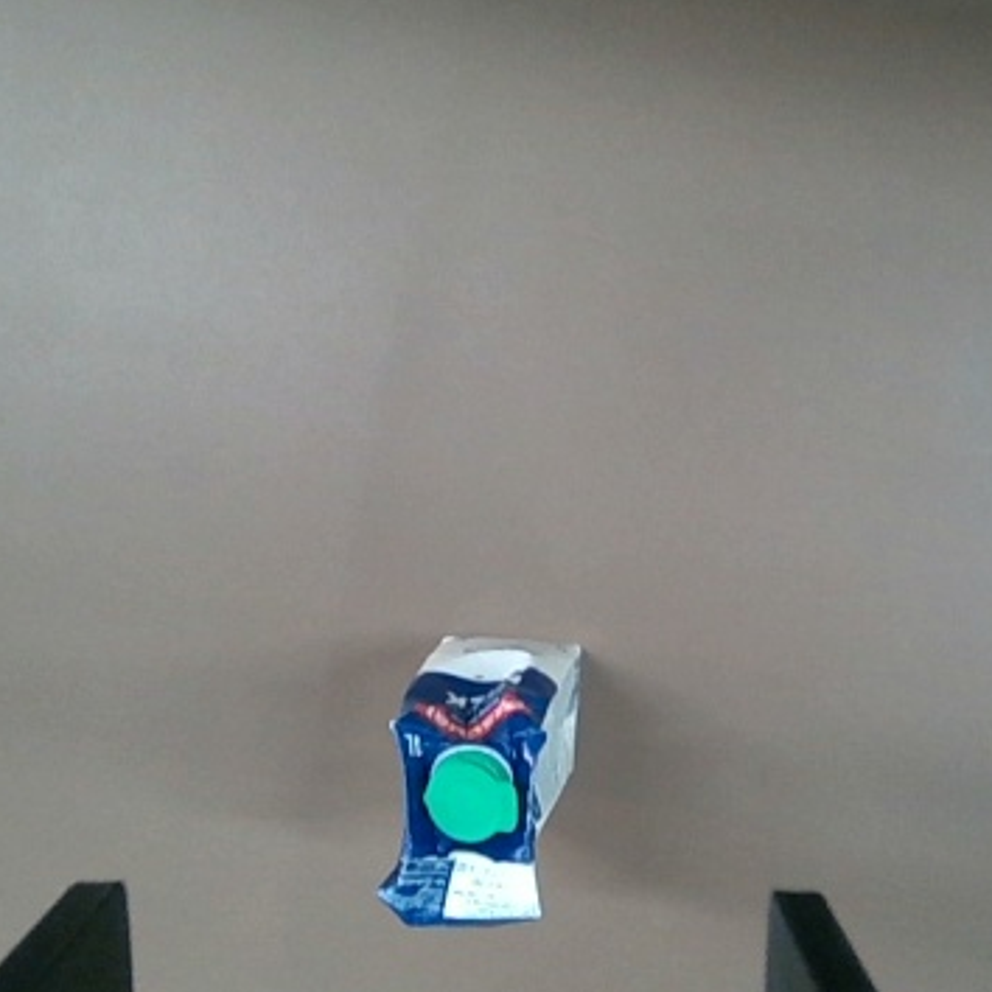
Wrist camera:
The carton near (477, 814) within 30 cm of the fingers' ends? -> Yes
